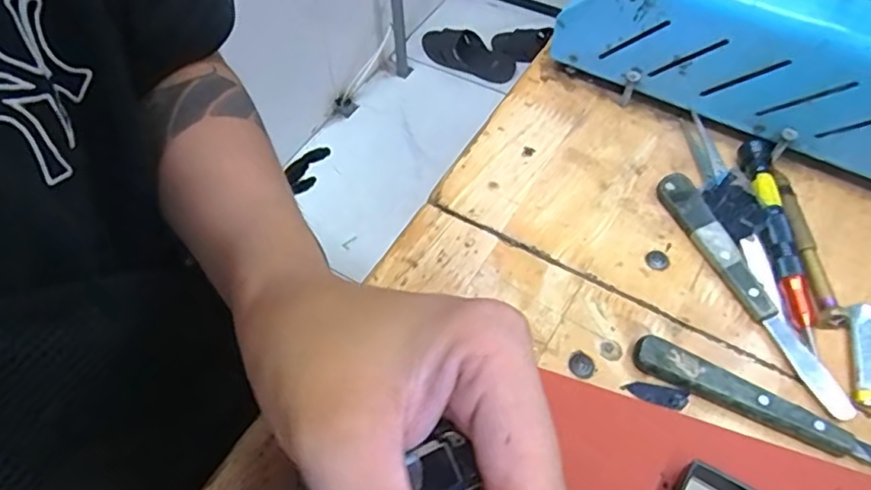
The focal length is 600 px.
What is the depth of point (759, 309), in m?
0.274
